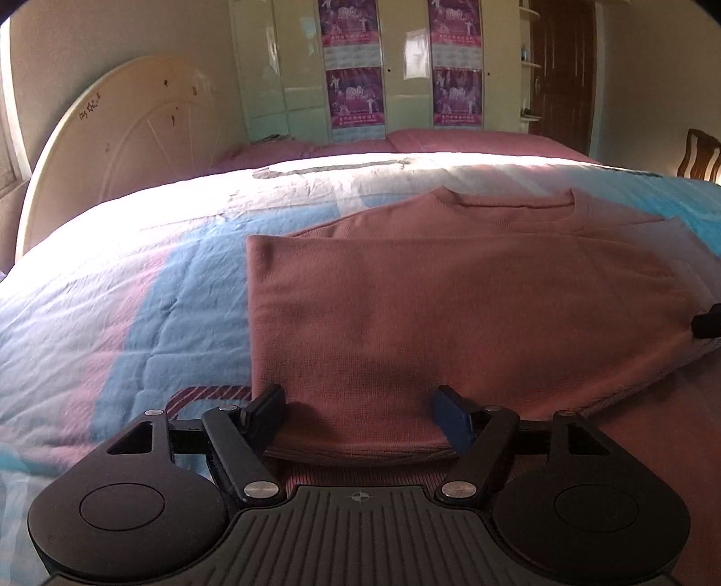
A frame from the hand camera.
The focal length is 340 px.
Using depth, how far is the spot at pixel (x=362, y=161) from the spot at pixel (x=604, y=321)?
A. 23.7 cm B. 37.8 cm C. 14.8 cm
B
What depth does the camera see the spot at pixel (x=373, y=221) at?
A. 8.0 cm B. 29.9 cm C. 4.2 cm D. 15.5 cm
B
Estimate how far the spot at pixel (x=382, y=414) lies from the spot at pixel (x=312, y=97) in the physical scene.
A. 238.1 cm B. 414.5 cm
A
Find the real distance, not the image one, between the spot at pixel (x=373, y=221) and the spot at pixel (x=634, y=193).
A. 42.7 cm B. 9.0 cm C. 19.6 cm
A
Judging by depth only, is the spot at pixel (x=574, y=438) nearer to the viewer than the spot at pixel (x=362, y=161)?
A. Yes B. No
A
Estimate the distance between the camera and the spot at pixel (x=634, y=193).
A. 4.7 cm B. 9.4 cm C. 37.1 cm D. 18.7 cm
C
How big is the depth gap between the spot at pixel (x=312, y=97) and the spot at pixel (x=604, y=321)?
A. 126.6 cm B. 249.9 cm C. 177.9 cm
C
